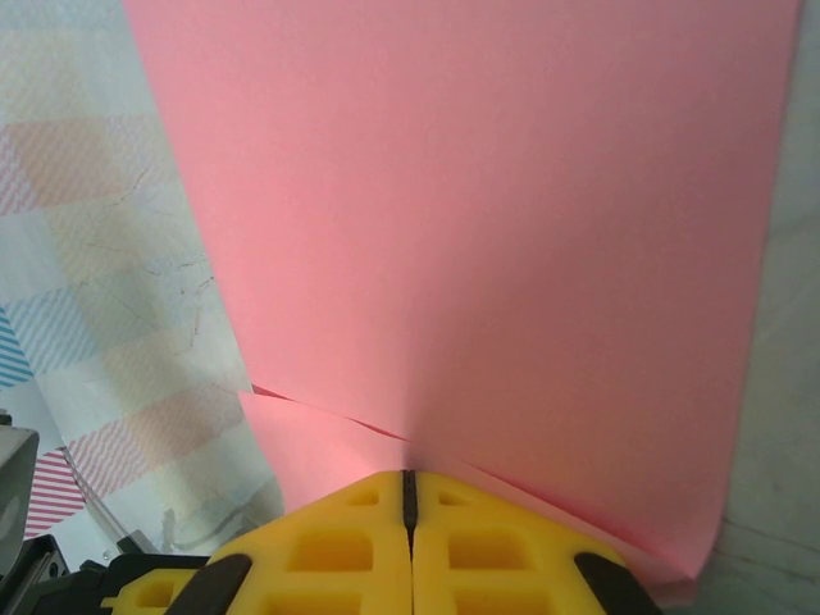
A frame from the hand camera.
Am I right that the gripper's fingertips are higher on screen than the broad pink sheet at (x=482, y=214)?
No.
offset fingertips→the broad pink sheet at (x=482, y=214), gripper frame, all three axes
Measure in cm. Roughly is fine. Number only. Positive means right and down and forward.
[+1, -6, -1]
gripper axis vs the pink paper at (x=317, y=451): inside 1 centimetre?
No.
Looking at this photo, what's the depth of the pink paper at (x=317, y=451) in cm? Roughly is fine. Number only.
12
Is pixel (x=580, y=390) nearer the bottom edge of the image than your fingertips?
No.
